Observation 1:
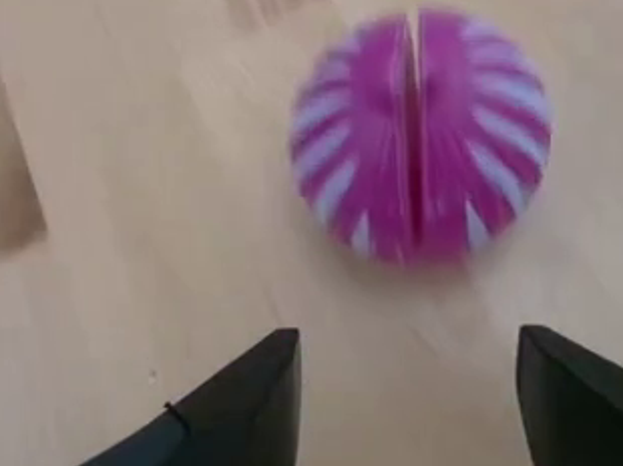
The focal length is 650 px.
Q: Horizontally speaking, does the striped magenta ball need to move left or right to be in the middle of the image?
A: left
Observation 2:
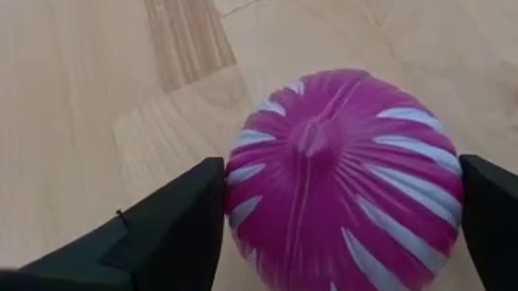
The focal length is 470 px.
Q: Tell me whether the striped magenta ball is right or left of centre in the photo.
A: right
